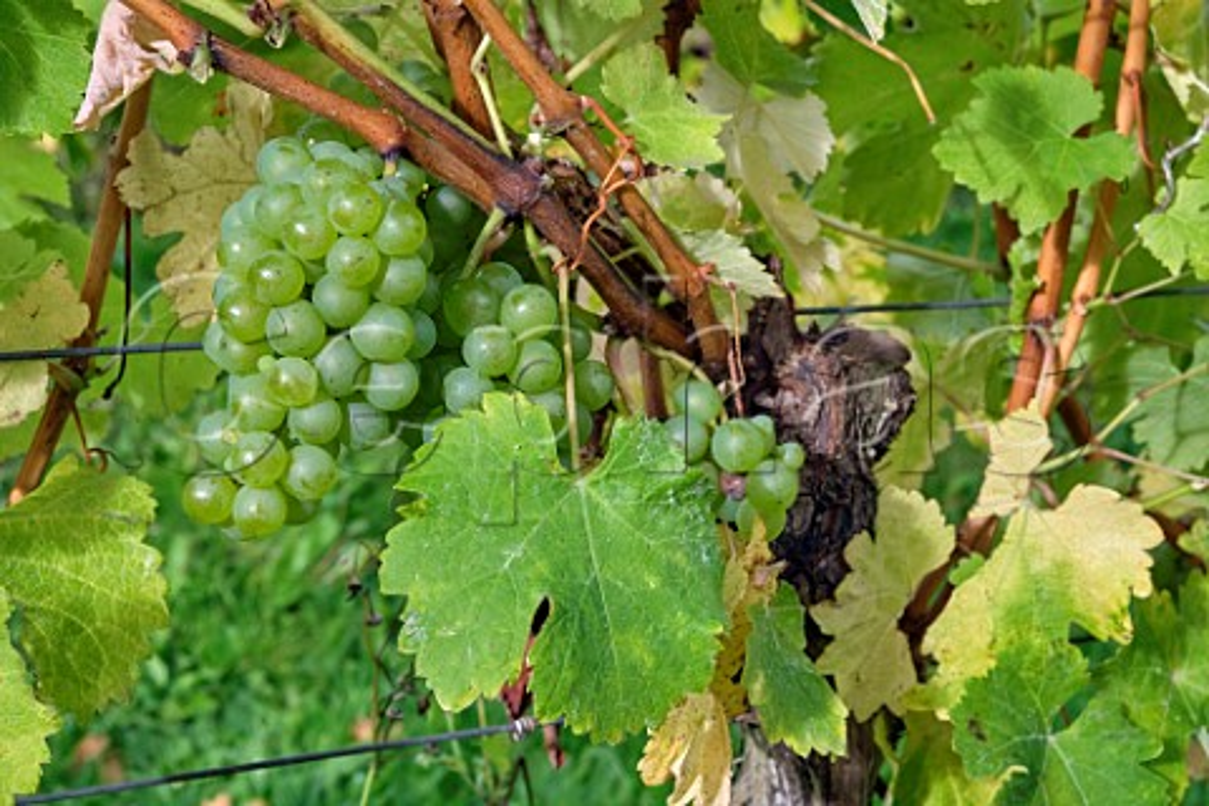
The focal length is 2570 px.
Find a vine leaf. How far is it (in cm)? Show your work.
Pixel: (562, 560)
Opposite edges: (399, 487), (716, 651)
Size in the image = √((716 − 399)² + (651 − 487)²) = 357 px
Real size ≈ 10.0 cm
Distance = focal length × real size / size in the image = 2570 × 10.0 / 357 = 72.0 cm
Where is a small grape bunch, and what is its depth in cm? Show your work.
Pixel: (736, 457)
Opposite edges: (678, 386), (784, 527)
Size in the image = √((784 − 678)² + (527 − 386)²) = 176 px
Real size ≈ 5.2 cm
Distance = focal length × real size / size in the image = 2570 × 5.2 / 176 = 75.9 cm
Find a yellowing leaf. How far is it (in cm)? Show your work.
Pixel: (195, 195)
Opposite edges: (164, 293), (232, 84)
Size in the image = √((232 − 164)² + (293 − 84)²) = 220 px
Real size ≈ 6.8 cm
Distance = focal length × real size / size in the image = 2570 × 6.8 / 220 = 79.4 cm
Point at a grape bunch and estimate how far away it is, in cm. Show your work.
Pixel: (361, 333)
Opposite edges: (185, 489), (507, 263)
Size in the image = √((507 − 185)² + (489 − 263)²) = 393 px
Real size ≈ 11.2 cm
Distance = focal length × real size / size in the image = 2570 × 11.2 / 393 = 73.2 cm
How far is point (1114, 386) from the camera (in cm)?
103.6
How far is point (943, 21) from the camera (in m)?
1.003
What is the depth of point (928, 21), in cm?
100.3
